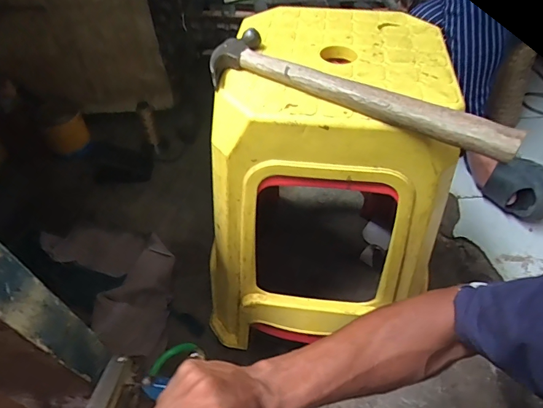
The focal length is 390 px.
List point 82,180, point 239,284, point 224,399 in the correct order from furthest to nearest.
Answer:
point 82,180 → point 239,284 → point 224,399

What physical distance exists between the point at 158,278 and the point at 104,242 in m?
0.159

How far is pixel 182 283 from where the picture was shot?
31.03 inches

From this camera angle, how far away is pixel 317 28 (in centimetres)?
50.1

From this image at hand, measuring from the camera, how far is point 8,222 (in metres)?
0.832

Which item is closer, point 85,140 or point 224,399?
point 224,399

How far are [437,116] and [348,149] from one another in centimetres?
9.1

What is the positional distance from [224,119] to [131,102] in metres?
0.738

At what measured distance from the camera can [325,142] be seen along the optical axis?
0.402m

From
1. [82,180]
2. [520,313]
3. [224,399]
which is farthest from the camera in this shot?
[82,180]

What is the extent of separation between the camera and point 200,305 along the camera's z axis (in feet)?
2.559

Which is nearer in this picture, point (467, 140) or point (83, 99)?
point (467, 140)

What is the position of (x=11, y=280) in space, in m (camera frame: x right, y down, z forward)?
(-0.221, 0.065, 0.336)

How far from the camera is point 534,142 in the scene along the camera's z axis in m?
0.975

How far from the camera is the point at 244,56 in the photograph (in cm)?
43.2

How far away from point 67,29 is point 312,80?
2.545 feet

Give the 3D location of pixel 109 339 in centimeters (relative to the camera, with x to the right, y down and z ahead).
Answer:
(-26.2, 21.9, 63.7)

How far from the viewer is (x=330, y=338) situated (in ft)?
1.246

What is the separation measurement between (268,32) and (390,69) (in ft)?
0.540

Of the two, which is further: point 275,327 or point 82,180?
point 82,180

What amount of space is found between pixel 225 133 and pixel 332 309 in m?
0.310

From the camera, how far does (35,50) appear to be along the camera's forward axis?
0.929 meters

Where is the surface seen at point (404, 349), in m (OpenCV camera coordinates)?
(0.126, 0.138, 0.375)
